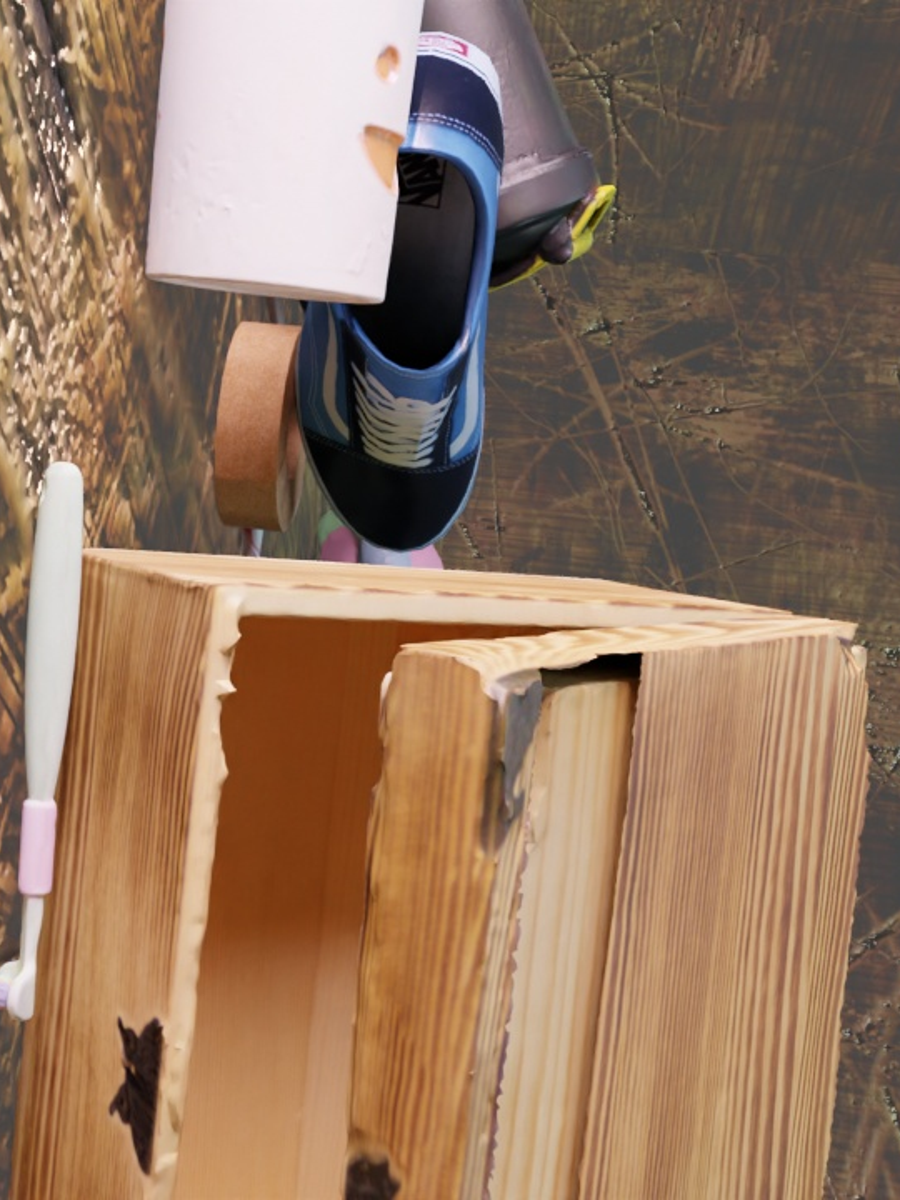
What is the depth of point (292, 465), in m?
0.76
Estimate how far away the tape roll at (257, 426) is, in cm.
69.8
